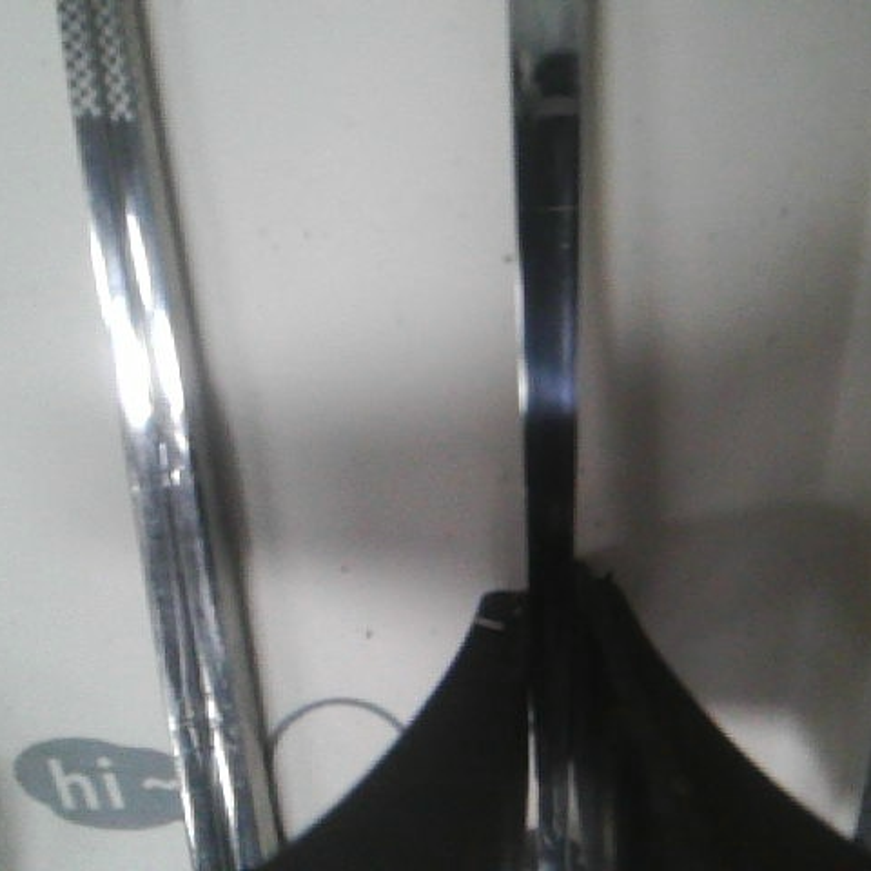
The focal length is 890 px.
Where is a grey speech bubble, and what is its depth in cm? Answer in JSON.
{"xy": [97, 786], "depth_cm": 14.6}
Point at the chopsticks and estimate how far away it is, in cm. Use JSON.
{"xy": [155, 472], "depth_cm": 12.5}
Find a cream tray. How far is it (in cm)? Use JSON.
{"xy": [365, 273], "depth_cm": 11.4}
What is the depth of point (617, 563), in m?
0.125
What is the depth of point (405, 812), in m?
0.068
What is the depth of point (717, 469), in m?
0.119
